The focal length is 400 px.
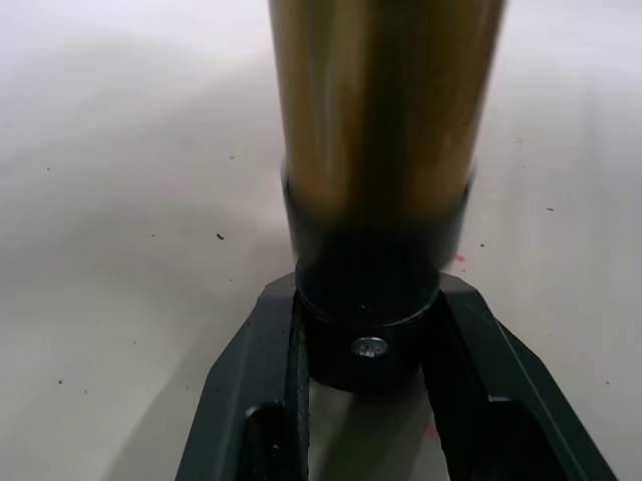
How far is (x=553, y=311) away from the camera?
103mm

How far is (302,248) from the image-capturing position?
0.070 m

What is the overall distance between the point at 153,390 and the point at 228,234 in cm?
4.7

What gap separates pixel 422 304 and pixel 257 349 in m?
0.030

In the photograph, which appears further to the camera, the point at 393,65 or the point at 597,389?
the point at 597,389

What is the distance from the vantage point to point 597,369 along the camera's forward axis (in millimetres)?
92

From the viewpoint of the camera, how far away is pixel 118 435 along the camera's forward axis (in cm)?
8.2

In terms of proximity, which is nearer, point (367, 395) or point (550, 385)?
point (550, 385)

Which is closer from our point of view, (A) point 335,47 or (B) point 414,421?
(A) point 335,47

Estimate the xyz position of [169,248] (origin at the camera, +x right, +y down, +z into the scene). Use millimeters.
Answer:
(-43, 3, 114)

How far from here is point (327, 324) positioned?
71 mm

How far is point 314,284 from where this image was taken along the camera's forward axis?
71 mm

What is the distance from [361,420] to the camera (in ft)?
0.281

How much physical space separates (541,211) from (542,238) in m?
0.013

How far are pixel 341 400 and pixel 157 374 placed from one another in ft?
0.138

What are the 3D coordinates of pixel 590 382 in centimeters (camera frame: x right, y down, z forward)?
(6.1, 3.3, 8.9)

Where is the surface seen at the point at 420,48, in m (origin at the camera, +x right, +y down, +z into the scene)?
(0.012, -0.023, 0.049)

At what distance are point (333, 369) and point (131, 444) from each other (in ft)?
0.146

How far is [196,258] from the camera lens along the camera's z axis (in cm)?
11.2

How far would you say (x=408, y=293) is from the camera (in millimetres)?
68

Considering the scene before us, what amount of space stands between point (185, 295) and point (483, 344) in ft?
0.240
